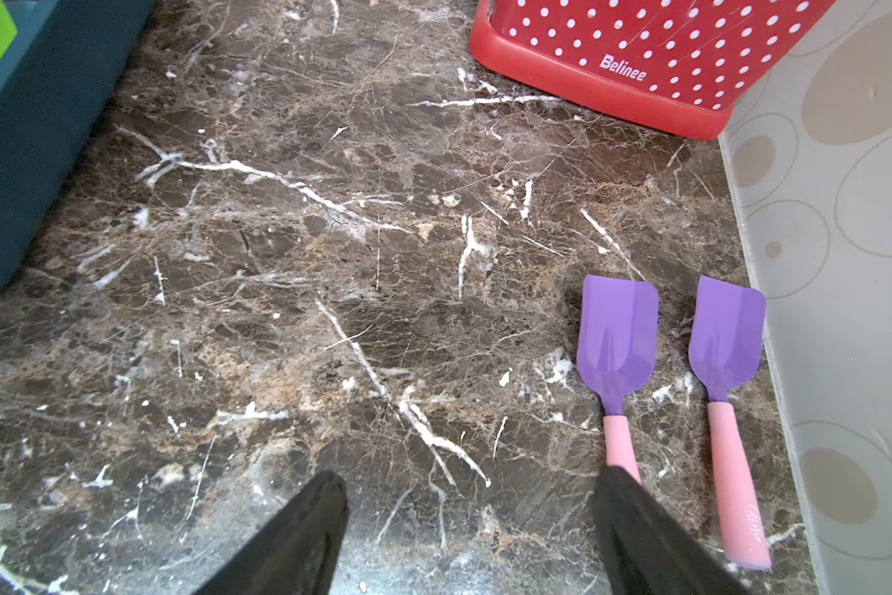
If the purple shovel at (620, 304) were slid straight up to the top edge of the photo, would it still be in the left half?
a. yes b. no
=> b
To get rid of the purple shovel at (620, 304) with a single half-width crop, which side should I cut away, right or left?
a. right b. left
=> a
If this photo were rotated 180 degrees, which side would the red polka-dot toaster at (657, 61) be on, right or left?
a. left b. right
=> a
Working up from the photo's lower edge, would the purple shovel at (620, 304) be met later than the red polka-dot toaster at (657, 61)?
a. yes b. no
=> b
